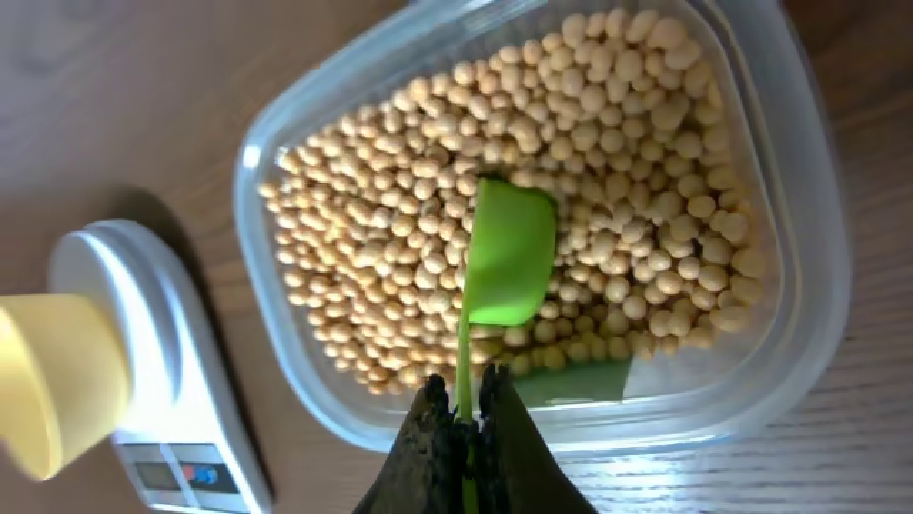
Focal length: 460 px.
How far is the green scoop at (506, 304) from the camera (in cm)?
13.1
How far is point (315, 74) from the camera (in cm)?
13.2
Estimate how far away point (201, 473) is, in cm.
31.3
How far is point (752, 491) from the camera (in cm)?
16.3
